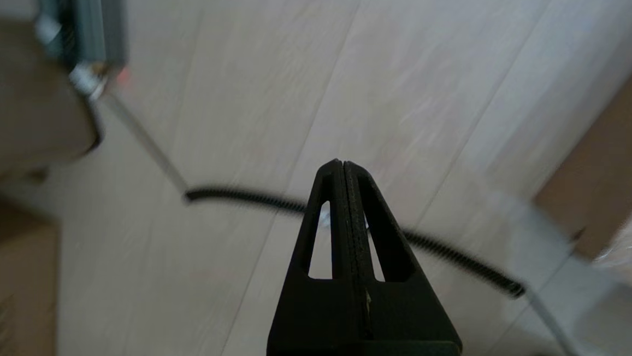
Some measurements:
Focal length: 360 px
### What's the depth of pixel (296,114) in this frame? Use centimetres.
I'd say 52.4 centimetres.

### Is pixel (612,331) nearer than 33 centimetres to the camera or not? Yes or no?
no

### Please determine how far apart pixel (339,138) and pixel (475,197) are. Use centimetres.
It comes to 20.5 centimetres.

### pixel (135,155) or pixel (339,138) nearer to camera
Pixel (339,138) is in front.

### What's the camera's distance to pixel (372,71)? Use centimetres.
47.6 centimetres or so.

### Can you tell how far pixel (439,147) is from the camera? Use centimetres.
The depth is 48.2 centimetres.

